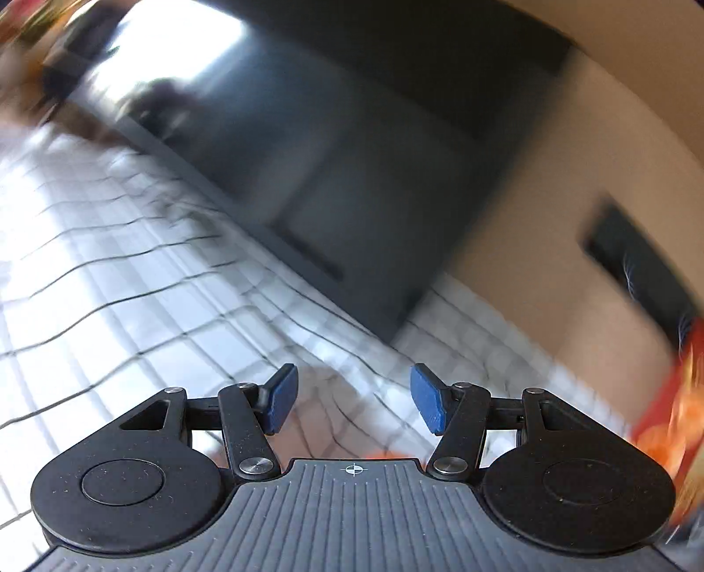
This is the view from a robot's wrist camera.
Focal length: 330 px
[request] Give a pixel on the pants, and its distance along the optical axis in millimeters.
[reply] No pants in this image
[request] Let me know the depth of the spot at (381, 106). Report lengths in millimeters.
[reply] 278 millimeters
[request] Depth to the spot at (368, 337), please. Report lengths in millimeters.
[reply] 374 millimeters
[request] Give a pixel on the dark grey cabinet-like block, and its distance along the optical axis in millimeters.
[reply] (352, 176), 285 millimeters
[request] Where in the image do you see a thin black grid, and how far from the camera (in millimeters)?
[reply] (110, 273), 198 millimeters
